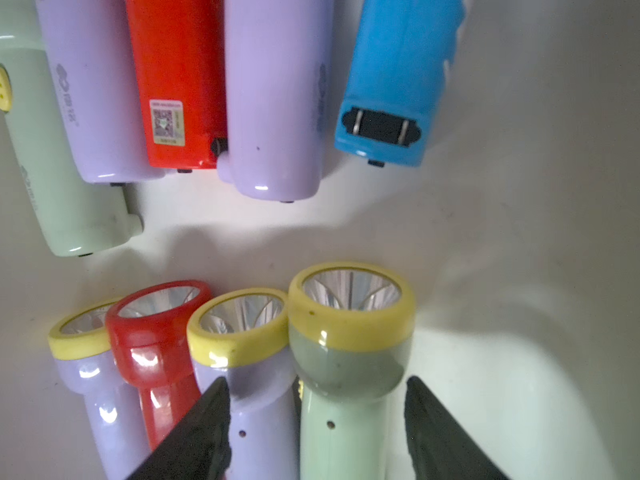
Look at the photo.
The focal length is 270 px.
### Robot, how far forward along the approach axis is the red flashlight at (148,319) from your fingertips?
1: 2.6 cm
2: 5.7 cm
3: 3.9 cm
1

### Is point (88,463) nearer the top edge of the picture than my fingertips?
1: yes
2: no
2

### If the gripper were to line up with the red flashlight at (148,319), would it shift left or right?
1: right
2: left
2

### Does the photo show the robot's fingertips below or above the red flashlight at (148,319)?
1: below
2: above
1

